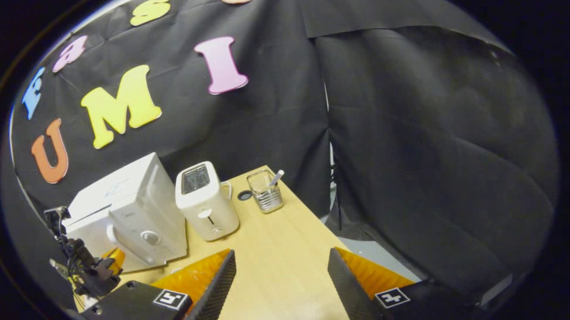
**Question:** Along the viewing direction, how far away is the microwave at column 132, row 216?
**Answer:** 27.8 centimetres.

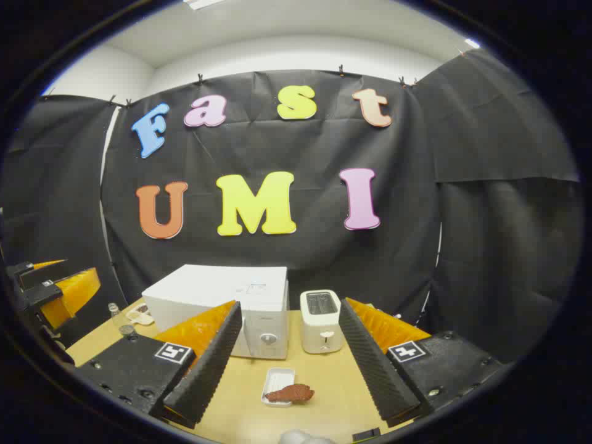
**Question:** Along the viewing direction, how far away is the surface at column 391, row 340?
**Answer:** 7.8 centimetres.

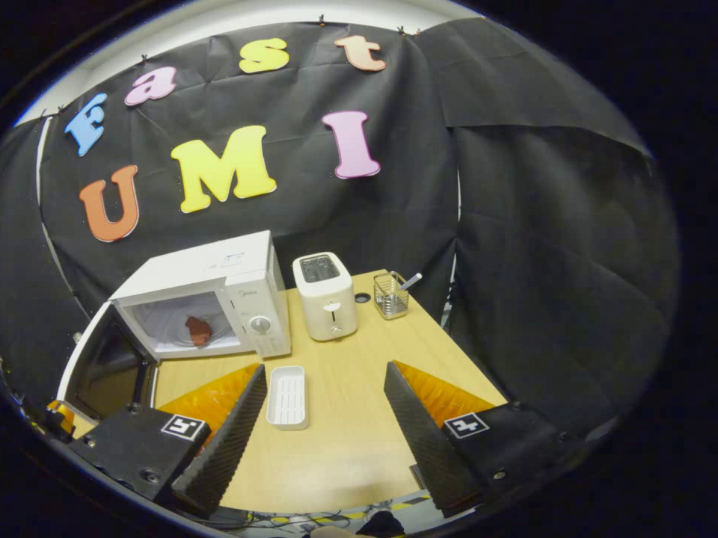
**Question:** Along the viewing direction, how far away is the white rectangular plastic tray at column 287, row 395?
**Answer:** 39.3 centimetres.

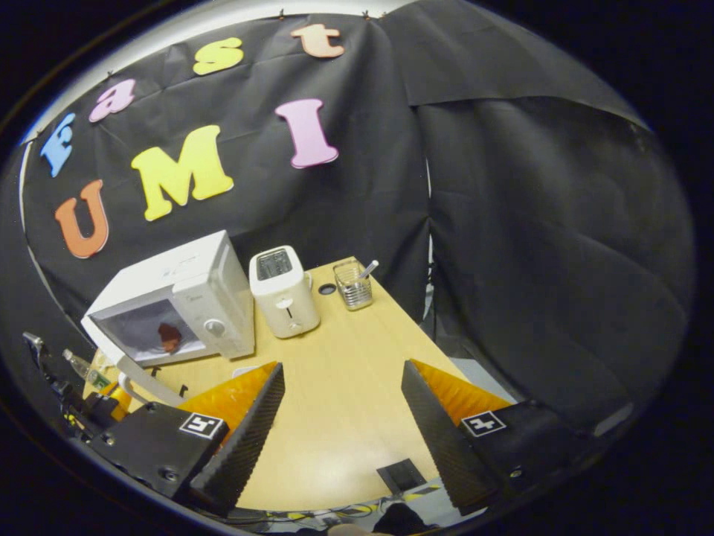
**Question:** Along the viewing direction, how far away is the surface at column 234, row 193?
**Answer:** 70.3 centimetres.

